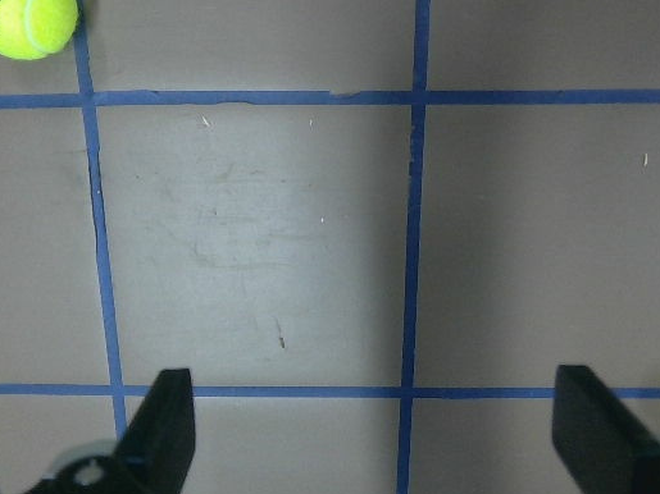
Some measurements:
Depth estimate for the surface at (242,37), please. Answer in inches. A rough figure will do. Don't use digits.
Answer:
sixteen inches
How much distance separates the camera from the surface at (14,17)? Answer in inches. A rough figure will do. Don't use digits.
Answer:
fourteen inches
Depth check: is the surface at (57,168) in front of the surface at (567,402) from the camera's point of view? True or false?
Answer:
false
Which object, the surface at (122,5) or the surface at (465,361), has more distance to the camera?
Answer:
the surface at (465,361)
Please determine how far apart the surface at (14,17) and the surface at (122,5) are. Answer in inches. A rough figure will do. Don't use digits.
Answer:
three inches
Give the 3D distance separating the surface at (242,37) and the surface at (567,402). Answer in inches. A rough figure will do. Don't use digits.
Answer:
fourteen inches
